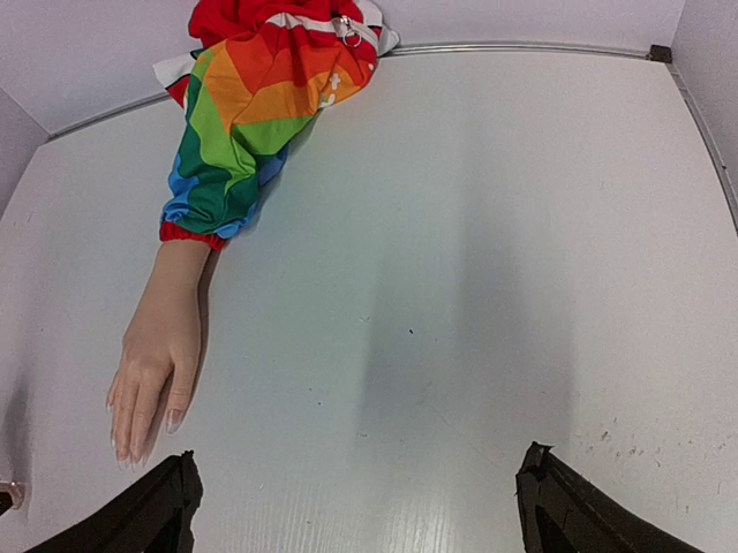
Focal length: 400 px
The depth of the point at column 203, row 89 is 334 mm.
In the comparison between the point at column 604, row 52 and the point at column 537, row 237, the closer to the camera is the point at column 537, row 237.
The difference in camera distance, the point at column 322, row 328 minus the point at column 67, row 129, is -325 mm.
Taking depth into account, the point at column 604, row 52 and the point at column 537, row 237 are 300 mm apart.
